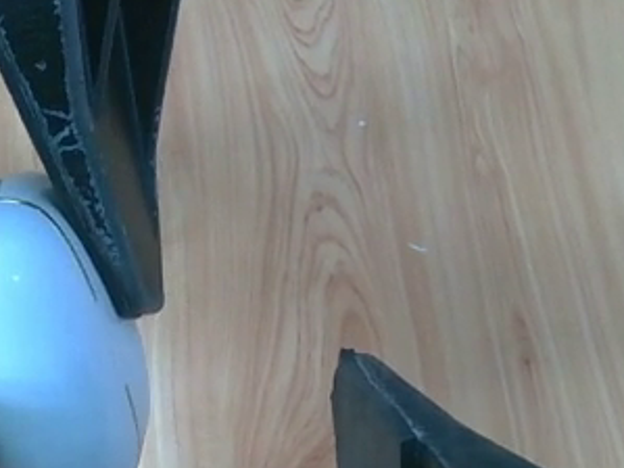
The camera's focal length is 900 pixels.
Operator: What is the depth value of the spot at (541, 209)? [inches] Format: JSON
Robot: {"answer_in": 15.6}
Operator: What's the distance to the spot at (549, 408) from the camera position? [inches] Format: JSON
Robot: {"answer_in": 14.3}
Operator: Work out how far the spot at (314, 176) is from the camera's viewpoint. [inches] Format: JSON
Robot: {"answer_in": 15.9}
